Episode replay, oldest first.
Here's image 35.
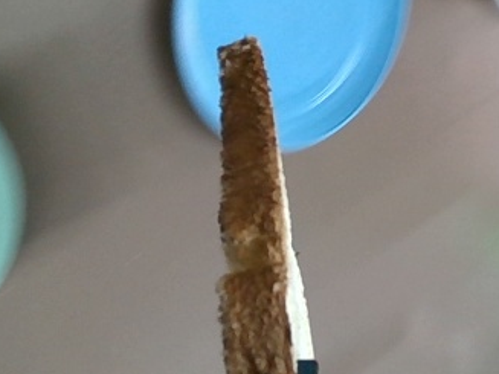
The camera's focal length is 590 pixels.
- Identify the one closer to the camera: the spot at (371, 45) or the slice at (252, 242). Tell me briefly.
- Closer: the slice at (252, 242)
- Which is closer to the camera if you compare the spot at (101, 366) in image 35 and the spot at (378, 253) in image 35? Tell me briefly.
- The spot at (101, 366) in image 35, I think.
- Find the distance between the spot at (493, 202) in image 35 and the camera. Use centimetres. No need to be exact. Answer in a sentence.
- It's roughly 72 centimeters from the lens.
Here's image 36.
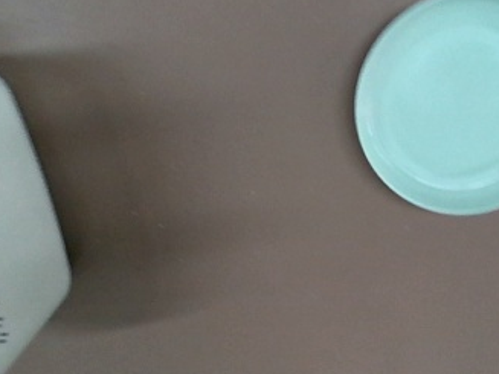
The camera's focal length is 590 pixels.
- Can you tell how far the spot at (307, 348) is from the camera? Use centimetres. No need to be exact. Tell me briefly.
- 61 centimeters.
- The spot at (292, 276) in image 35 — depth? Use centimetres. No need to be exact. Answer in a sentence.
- It's 14 centimeters away.
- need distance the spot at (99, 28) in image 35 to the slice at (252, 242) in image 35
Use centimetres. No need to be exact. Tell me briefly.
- About 28 centimeters, straight-line.
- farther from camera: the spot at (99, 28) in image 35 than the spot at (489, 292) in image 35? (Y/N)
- N
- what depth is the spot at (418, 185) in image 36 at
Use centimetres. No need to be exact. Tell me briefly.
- Approximately 53 centimeters.
